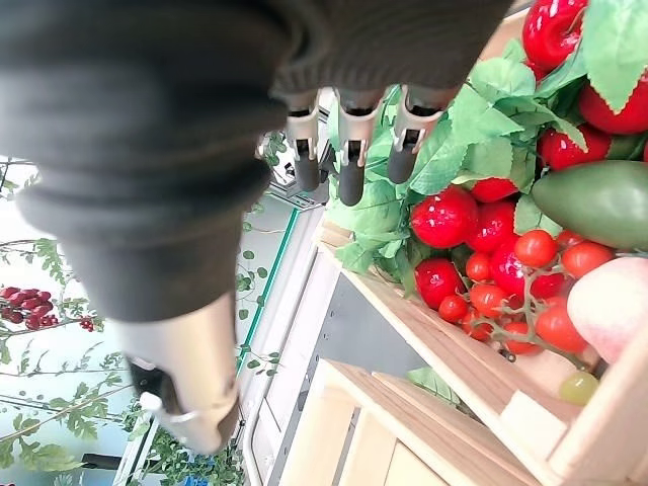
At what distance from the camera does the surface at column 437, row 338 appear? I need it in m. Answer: 0.235m
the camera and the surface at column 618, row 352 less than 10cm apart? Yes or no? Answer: No
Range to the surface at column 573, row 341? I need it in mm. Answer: 220mm
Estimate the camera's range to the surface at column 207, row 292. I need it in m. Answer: 0.061m
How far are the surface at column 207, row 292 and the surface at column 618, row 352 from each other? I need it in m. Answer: 0.203m
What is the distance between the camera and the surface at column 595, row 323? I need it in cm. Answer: 17.2cm
